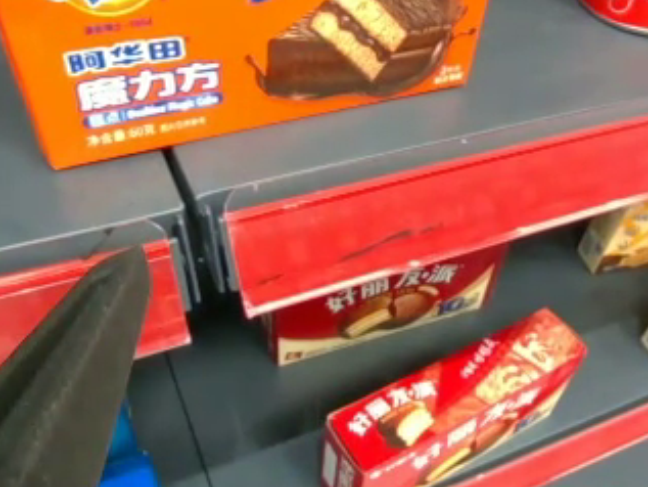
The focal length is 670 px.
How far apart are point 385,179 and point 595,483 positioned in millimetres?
859

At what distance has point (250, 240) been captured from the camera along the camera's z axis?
0.804 feet

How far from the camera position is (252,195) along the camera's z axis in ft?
0.812

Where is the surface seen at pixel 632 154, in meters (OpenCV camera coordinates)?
(0.140, -0.040, 0.297)

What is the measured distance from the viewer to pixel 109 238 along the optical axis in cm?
23.2

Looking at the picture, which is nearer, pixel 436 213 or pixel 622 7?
pixel 436 213

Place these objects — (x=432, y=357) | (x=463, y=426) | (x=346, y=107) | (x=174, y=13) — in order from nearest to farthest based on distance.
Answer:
(x=174, y=13) → (x=346, y=107) → (x=463, y=426) → (x=432, y=357)

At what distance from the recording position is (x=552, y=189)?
0.287 m

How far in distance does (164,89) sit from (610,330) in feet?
2.106

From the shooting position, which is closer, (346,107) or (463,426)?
(346,107)

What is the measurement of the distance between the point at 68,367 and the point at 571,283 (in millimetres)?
762

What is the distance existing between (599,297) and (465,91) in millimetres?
556

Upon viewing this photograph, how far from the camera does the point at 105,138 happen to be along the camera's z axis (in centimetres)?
24.8

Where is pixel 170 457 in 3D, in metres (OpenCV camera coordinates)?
(-0.143, 0.200, 0.619)

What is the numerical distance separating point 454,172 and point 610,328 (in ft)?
1.835

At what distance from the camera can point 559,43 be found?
1.080 ft

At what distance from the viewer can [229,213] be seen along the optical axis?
0.792ft

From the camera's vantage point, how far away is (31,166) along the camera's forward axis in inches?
9.89

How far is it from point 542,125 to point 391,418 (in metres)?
0.309

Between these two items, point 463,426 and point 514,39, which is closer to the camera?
point 514,39

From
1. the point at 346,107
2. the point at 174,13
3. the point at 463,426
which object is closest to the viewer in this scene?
the point at 174,13

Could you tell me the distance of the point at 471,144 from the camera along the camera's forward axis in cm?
27.3

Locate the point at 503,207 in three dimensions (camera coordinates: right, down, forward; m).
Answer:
(0.076, -0.015, 0.281)
